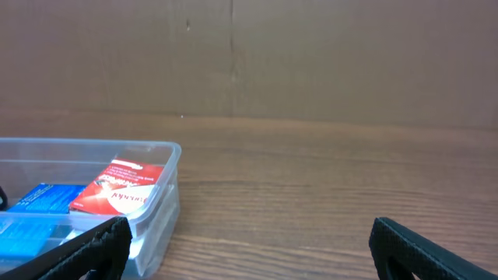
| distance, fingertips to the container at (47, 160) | 0.37 m |
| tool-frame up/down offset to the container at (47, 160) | down: 0.10 m |
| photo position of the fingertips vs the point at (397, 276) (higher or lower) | higher |
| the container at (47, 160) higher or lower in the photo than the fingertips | higher |
